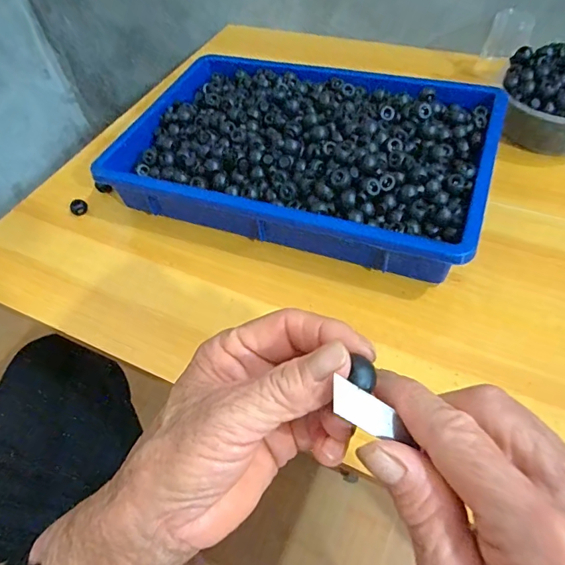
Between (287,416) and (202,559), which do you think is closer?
(287,416)

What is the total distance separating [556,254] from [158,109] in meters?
0.447

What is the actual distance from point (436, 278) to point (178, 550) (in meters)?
0.285

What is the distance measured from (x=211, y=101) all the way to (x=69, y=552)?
426 millimetres

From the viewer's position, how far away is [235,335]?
0.209 metres

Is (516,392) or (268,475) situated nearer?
(268,475)

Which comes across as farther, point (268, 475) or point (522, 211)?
point (522, 211)

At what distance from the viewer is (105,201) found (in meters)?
0.508

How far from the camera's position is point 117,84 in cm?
99.2

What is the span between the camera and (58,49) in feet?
3.244

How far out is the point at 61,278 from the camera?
0.439 m

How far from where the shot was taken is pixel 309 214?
38.6 centimetres

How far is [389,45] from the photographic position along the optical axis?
2.133 feet

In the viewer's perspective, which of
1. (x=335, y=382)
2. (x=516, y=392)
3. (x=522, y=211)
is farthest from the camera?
(x=522, y=211)

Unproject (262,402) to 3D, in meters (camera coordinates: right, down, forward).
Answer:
(-0.008, 0.048, 0.175)

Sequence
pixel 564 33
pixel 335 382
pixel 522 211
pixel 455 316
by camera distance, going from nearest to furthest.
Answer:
pixel 335 382 → pixel 455 316 → pixel 522 211 → pixel 564 33

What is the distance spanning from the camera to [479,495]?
5.69 inches

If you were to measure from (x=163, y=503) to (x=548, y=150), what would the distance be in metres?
0.507

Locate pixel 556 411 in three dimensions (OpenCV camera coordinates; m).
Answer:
(0.198, 0.093, 0.318)

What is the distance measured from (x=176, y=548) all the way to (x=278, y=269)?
279mm

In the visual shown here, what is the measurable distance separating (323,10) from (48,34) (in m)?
0.658

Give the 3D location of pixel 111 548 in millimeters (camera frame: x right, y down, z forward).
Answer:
(-71, 111, 184)

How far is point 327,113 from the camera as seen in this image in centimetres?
42.7
